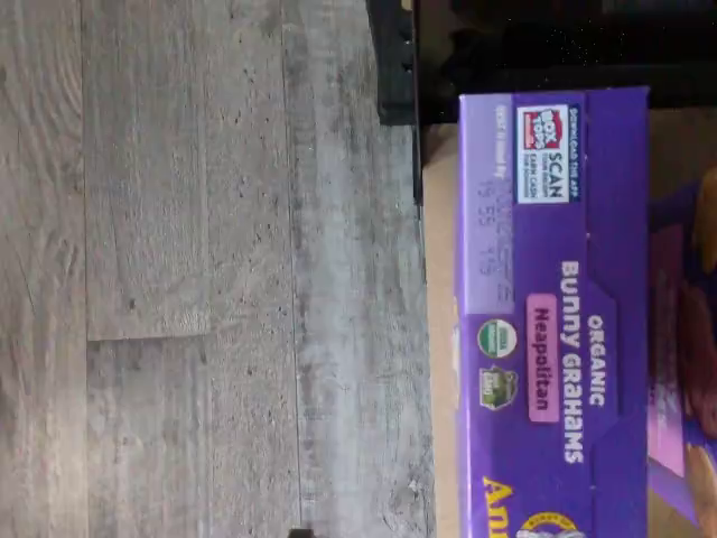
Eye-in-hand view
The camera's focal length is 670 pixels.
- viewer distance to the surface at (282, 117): 46.1 centimetres.
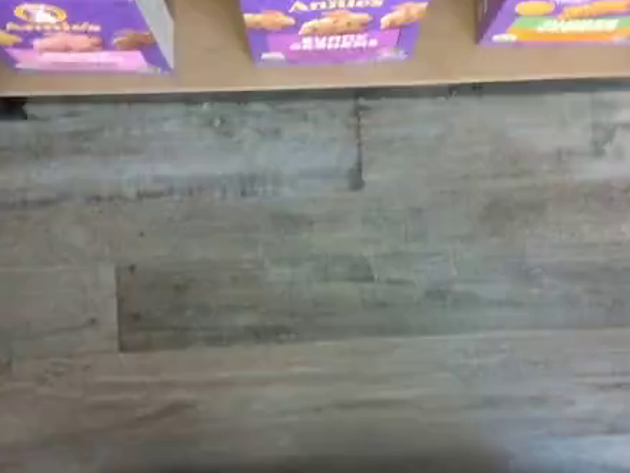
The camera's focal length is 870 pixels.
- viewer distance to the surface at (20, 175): 84.3 centimetres.
